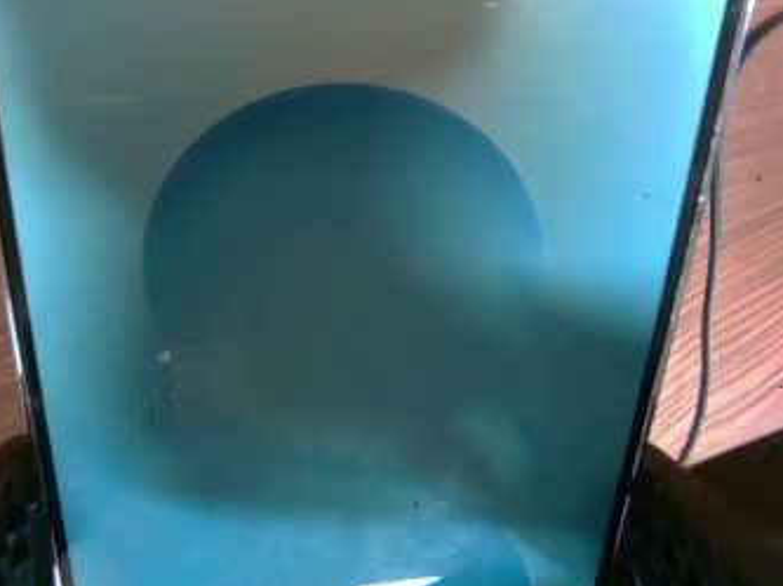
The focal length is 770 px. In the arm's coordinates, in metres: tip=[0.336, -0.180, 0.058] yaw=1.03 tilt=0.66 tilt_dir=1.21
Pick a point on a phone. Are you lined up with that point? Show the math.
Phone: at (356, 210)
Where the gripper would land if it went straight down: (325, 482)
Offset right in the picture ≈ -0.002 m
Offset up in the picture ≈ 0.038 m
Picture right, in the arm's axes = (cos(yaw), sin(yaw)) = (cos(1.03), sin(1.03)) = (0.515, 0.857)
Picture up, in the arm's axes = (-sin(yaw), cos(yaw)) = (-0.857, 0.515)
Move = offset right * picture right + offset up * picture up = -0.002 * (0.515, 0.857) + 0.038 * (-0.857, 0.515) = (-0.034, 0.018) m
New position = tip + move = (0.336, -0.180) + (-0.034, 0.018) = (0.302, -0.162) m
Length of the move = sqrt((-0.034)^2 + 0.018^2) = 0.038 m
Lined up (within 0.02 m)? 0.038 >= 0.02, so no
